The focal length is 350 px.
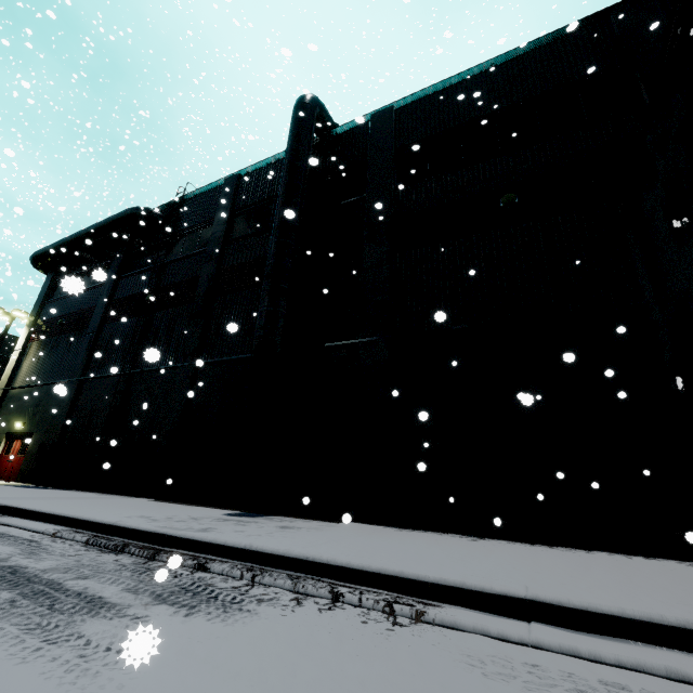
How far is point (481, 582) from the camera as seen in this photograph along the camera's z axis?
3.47 metres

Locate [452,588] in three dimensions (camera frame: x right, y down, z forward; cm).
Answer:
(106, 243, 349)

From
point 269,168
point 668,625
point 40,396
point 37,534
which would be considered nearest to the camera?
point 668,625

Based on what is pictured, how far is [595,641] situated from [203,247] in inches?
713

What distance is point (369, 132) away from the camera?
13.7 m

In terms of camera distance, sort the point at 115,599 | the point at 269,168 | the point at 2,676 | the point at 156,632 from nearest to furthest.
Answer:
the point at 156,632, the point at 2,676, the point at 115,599, the point at 269,168

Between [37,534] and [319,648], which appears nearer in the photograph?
[319,648]

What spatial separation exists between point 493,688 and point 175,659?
2027 millimetres

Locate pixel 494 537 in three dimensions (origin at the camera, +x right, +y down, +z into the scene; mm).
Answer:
(3143, 4063, 7367)

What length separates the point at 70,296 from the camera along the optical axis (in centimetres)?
2136

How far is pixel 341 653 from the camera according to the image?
8.10ft

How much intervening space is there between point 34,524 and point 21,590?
4392mm

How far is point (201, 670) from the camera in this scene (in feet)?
7.09

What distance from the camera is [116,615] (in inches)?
114

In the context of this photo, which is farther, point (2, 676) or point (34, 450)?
point (34, 450)

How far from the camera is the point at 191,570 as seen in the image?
14.5 feet

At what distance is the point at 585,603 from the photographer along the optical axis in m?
3.03

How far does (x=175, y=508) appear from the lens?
931 centimetres

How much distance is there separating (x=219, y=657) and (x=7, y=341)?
54.9 metres

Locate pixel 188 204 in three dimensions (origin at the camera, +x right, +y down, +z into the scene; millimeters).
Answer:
(-8518, -7699, 18734)

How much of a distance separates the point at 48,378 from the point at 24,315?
6.74 m

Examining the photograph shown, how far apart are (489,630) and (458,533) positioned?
5219mm

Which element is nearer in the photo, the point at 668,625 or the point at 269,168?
the point at 668,625
